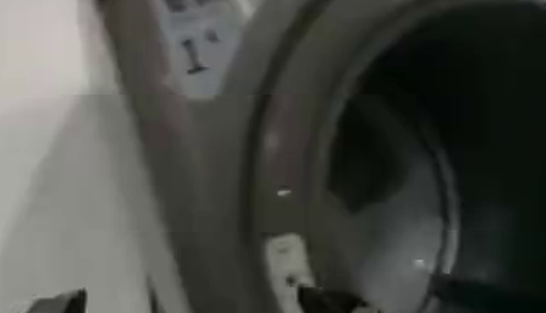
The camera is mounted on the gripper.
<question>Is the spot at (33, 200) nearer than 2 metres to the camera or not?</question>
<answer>yep</answer>
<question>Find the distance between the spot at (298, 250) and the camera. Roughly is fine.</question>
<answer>0.51 metres</answer>
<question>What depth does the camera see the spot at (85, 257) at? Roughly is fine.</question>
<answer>1.16 metres</answer>
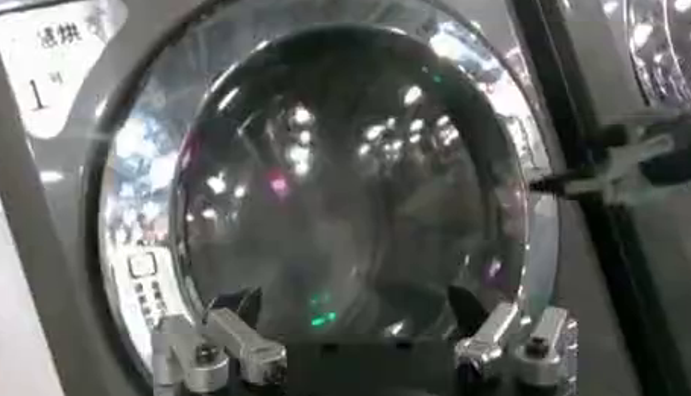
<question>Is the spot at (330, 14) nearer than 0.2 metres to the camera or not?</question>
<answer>nope</answer>
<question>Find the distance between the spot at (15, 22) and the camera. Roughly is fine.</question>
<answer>0.46 metres</answer>
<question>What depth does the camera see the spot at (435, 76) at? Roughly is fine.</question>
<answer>0.61 metres</answer>
